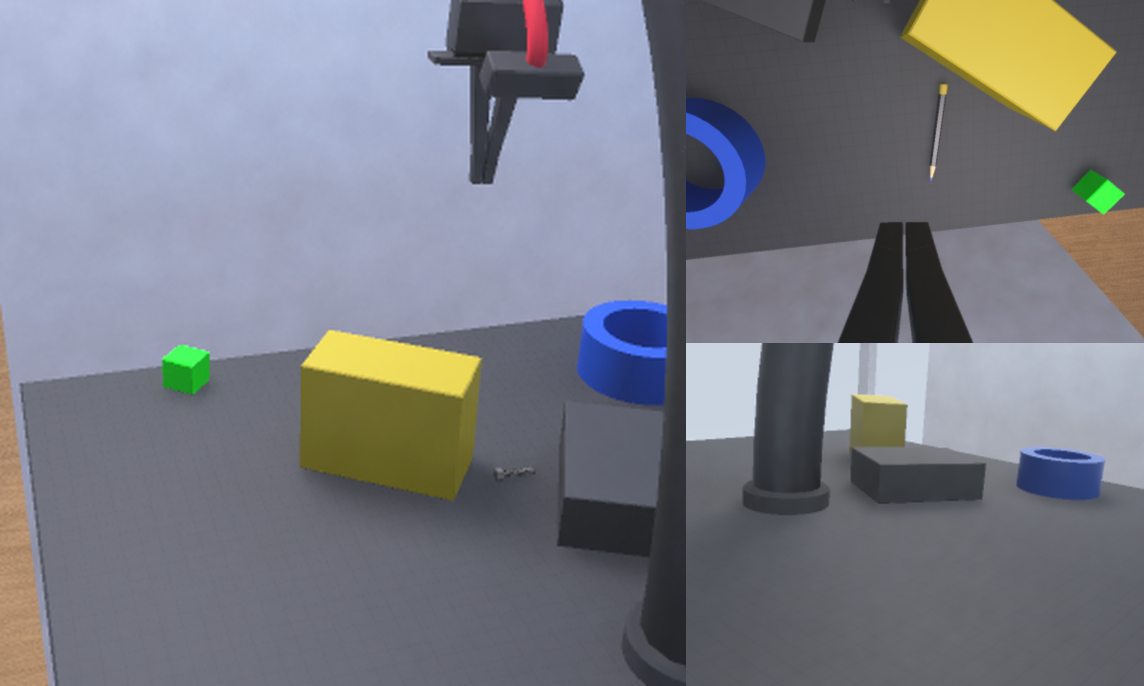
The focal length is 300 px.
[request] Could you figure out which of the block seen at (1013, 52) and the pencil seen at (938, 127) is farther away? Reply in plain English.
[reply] My answer is the pencil.
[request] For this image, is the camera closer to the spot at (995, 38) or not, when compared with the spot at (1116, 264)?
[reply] yes
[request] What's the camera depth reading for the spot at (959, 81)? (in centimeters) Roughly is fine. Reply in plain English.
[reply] Maybe 30 cm.
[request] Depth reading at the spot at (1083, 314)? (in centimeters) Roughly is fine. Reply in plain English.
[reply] About 55 cm from the camera.
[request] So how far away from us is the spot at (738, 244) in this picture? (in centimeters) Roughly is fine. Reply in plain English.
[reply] 34 cm.
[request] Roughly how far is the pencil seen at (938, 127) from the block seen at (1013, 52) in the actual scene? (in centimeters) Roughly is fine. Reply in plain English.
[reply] About 12 cm apart.
